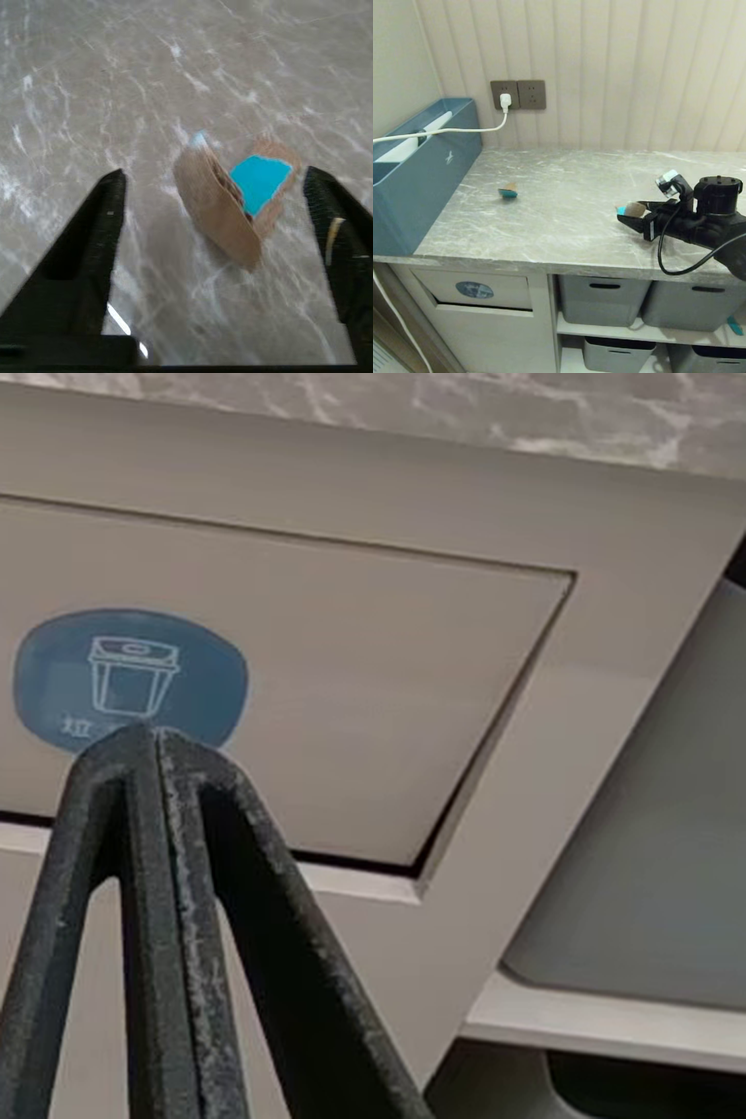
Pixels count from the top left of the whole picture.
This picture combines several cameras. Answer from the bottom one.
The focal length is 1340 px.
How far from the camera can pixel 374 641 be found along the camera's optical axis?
57.1 centimetres

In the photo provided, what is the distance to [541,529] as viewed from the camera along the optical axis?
53.0cm

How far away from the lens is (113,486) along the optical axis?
497 mm

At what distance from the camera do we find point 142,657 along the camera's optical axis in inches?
22.55

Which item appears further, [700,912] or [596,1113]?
[596,1113]

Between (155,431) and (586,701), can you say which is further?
(586,701)

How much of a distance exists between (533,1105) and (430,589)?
497mm

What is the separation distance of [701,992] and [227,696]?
1.244 ft

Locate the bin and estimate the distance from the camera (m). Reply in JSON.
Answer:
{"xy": [163, 667], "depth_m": 0.578}

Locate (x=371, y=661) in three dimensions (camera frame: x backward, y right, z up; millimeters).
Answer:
(-583, -4, 35)

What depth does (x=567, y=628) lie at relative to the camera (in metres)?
0.569

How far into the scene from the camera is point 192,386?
0.433m

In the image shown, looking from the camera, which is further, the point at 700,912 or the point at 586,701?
the point at 700,912

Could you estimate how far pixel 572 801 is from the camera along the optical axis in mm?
643

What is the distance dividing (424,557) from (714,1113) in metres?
0.706

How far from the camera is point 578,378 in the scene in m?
0.446

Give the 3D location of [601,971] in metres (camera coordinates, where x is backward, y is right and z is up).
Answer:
(-0.811, 0.124, -0.130)

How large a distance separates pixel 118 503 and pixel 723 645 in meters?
0.269
